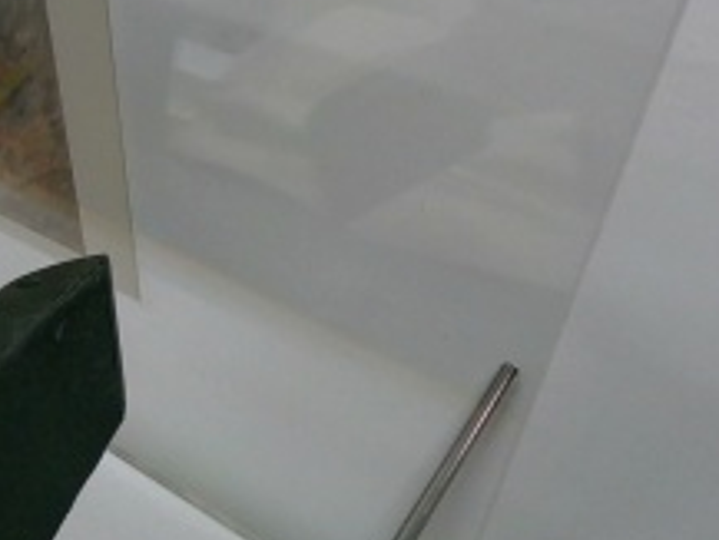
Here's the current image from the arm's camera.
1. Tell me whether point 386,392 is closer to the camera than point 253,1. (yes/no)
yes
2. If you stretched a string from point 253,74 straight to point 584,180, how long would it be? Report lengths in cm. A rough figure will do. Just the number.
13
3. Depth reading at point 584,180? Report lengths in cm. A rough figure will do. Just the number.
23
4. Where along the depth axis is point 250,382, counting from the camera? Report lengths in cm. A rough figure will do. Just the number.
18
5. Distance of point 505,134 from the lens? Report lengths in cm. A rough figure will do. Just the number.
25
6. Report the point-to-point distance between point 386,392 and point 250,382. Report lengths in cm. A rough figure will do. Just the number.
3
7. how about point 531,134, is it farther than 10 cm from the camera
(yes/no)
yes
